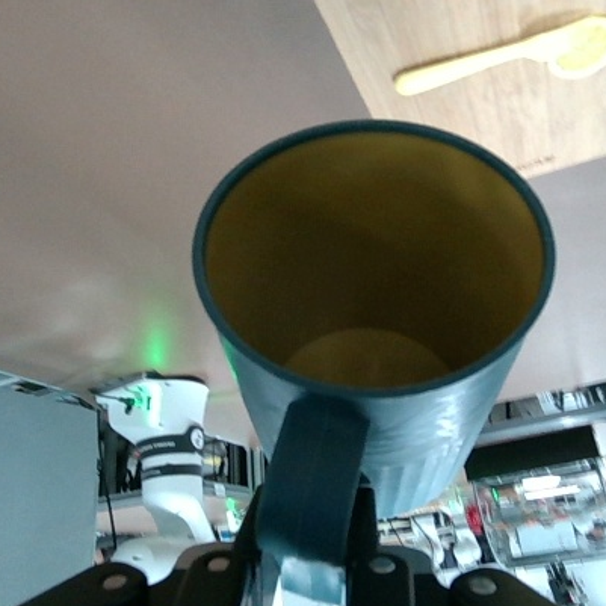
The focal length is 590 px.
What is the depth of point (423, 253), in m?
0.19
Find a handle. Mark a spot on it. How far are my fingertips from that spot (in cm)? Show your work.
Where the fingertips would meet: pixel (313, 540), depth ≈ 16.4 cm
Handle: pixel (307, 500), depth ≈ 11.5 cm
Forward = object depth - fingertip depth = 11.5 - 16.4 = -4.9 cm
Right of the fingertips ≈ 0.2 cm
Down from the fingertips ≈ -2.7 cm
Total distance = √(forward² + right² + down²) = √((-4.9)² + 0.2² + (-2.7)²) = 5.6 cm
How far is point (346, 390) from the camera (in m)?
0.12
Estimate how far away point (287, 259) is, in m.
0.18
